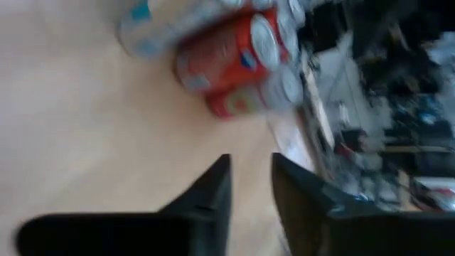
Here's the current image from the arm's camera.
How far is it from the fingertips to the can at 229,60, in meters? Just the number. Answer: 0.157
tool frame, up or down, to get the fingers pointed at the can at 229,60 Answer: up
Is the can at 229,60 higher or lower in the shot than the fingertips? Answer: higher
